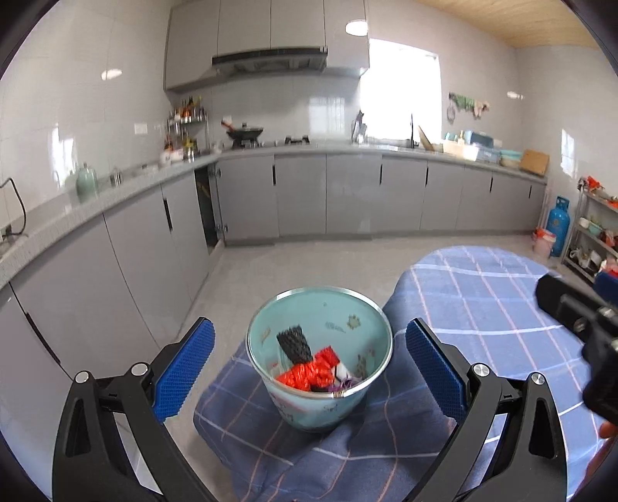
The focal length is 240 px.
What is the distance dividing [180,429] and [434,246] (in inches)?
84.61

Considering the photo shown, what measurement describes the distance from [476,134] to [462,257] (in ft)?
7.823

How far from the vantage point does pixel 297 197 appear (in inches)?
70.23

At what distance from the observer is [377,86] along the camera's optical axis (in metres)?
1.856

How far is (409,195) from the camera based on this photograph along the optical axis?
1.822 metres

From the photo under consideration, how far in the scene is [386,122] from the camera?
2.032m

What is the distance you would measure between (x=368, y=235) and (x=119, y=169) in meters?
1.970

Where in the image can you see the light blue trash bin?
(320,359)

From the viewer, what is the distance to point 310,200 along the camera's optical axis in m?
1.798

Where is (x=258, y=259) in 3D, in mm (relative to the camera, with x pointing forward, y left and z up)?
(1747, 375, -47)

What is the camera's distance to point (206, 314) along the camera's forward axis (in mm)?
1202

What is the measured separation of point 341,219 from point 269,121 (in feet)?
3.774

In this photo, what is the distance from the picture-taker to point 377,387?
0.979ft

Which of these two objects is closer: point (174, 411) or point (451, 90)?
point (174, 411)

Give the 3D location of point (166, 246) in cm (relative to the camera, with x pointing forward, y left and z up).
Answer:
(91.6, 63.0, 2.8)

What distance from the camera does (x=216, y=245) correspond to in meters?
1.766

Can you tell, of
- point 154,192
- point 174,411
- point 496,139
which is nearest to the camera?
point 174,411

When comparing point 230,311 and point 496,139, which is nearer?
point 230,311
